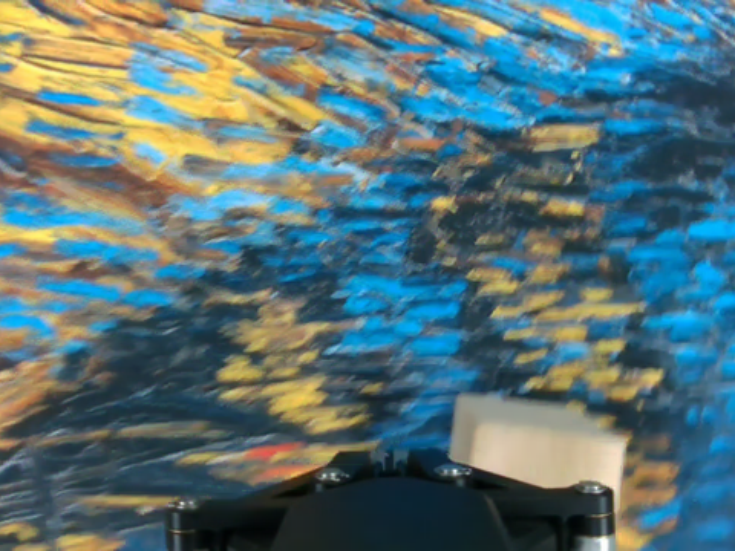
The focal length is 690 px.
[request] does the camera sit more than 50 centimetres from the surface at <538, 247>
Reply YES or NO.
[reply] NO
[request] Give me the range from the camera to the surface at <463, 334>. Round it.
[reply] 32 centimetres
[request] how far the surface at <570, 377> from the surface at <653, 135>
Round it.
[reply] 12 centimetres
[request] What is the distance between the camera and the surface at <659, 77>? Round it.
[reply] 32 centimetres
